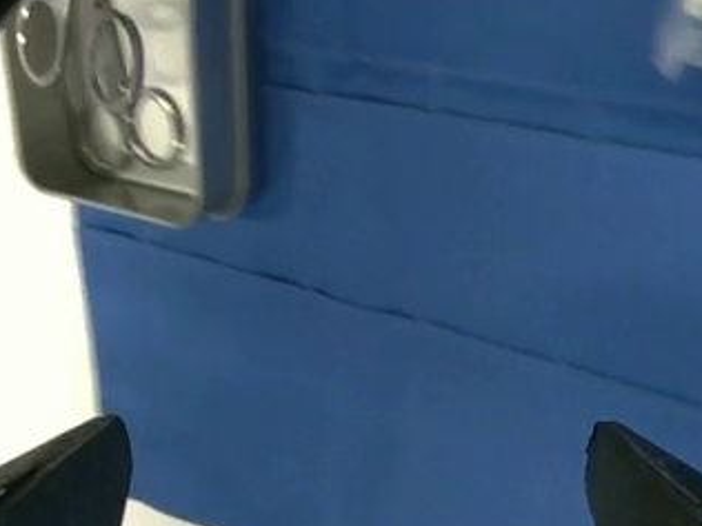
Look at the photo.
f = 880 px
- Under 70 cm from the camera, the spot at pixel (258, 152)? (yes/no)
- yes
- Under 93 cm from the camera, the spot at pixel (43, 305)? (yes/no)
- yes
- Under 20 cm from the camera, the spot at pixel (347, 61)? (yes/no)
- no
